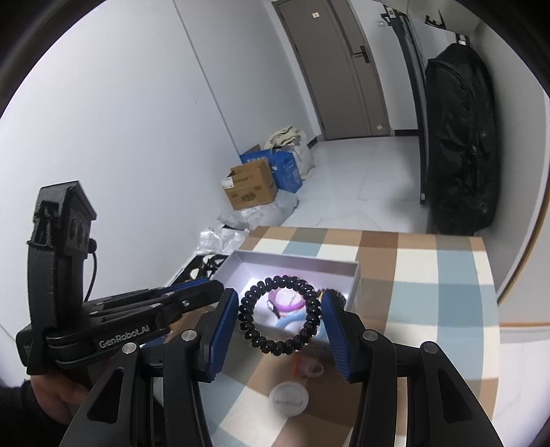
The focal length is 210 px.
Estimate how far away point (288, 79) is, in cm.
178.5
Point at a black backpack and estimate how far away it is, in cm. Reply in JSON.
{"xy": [455, 185], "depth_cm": 32.0}
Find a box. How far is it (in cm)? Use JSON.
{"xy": [249, 185], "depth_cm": 114.8}
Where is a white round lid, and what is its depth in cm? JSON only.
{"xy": [289, 398], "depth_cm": 17.2}
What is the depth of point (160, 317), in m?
0.101
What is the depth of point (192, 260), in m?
1.101
